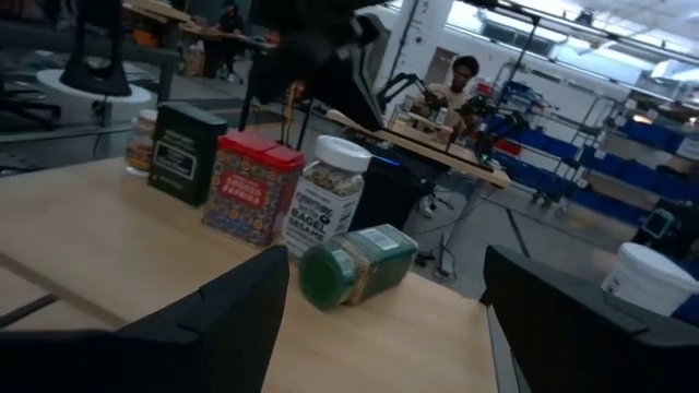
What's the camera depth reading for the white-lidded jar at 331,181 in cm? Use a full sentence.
The white-lidded jar at 331,181 is at a depth of 26.8 centimetres.
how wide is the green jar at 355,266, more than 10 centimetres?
No
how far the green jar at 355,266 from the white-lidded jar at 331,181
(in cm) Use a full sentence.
Taking depth into account, the green jar at 355,266 and the white-lidded jar at 331,181 are 6.5 centimetres apart.
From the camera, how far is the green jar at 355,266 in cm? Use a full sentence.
The estimated depth of the green jar at 355,266 from the camera is 25.6 centimetres.
